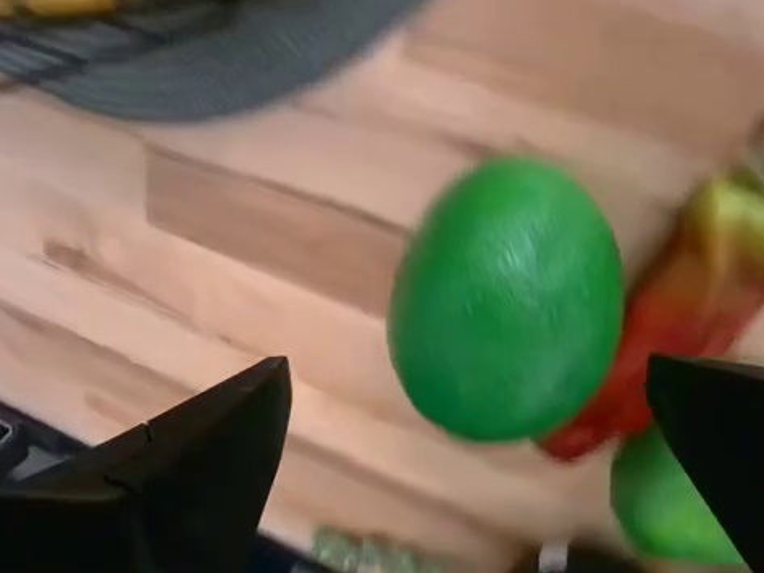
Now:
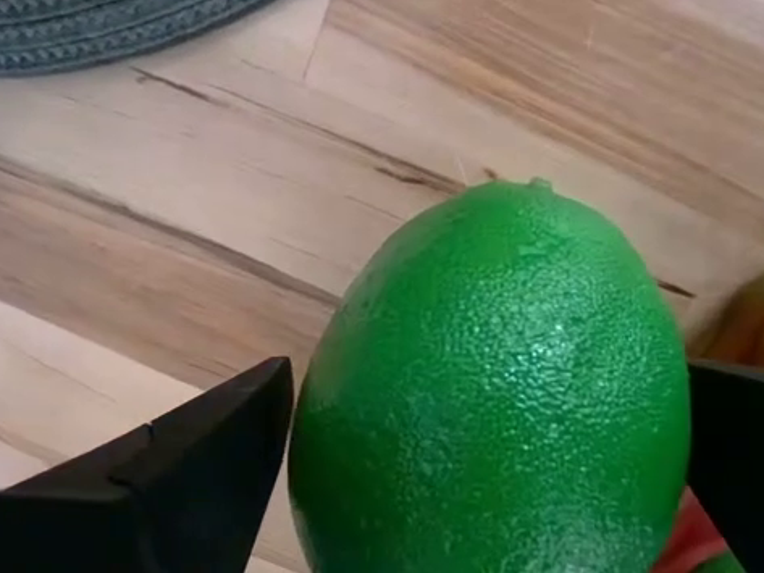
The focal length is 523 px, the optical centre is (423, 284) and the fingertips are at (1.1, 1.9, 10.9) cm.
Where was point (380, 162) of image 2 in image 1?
[447, 141]
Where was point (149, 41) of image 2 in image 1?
[297, 83]
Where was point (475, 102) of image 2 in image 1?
[504, 93]
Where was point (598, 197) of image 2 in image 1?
[592, 146]
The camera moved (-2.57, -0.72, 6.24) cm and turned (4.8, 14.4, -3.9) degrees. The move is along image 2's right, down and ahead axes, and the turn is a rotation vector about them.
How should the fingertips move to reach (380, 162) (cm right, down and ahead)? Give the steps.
Match in image 1: (447, 141)
Lens distortion: small
With the camera's turn undone = (447, 141) rotated by (-4.8, -14.4, 3.9) degrees = (323, 183)
Parallax in x = 323 - 380 = -57 px
Pixels from centre = 323 - 423 = -100 px
Depth = (focal length × move right - pixels from centre × move ahead) / parallax = (523 × (-2.57) - (-100) × 6.24) / (-57) = (-1344.11 - (-624)) / (-57) = -720.11 / (-57) = 12.6 cm
Right of the camera = (x - centre x) × depth / focal length = (380 - 423) × 12.6 / 523 = -1.0 cm
Down from the camera = (y - centre y) × depth / focal length = (162 - 284) × 12.6 / 523 = -2.9 cm
From the fingertips = (right, down, depth) - fingertips = (-1.0, -2.9, 12.6) - (1.1, 1.9, 10.9) = (-2.1, -4.8, 1.7) cm
Would closing now pinch that exact spot? no
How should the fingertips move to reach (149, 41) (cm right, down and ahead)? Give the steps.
Match in image 1: (297, 83)
Lens distortion: small
With the camera's turn undone = (297, 83) rotated by (-4.8, -14.4, 3.9) degrees = (166, 103)
Parallax in y = 103 - 41 = 62 px
Pixels from centre = 103 - 284 = -181 px
Depth = (focal length × move down - pixels from centre × move ahead) / parallax = (523 × (-0.72) - (-181) × 6.24) / 62 = (-376.56 - (-1129.44)) / 62 = 752.88 / 62 = 12.1 cm
Right of the camera = (x - centre x) × depth / focal length = (149 - 423) × 12.1 / 523 = -6.3 cm
Down from the camera = (y - centre y) × depth / focal length = (41 - 284) × 12.1 / 523 = -5.6 cm
From the fingertips = (right, down, depth) - fingertips = (-6.3, -5.6, 12.1) - (1.1, 1.9, 10.9) = (-7.4, -7.5, 1.2) cm
Would closing now pinch that exact spot? no
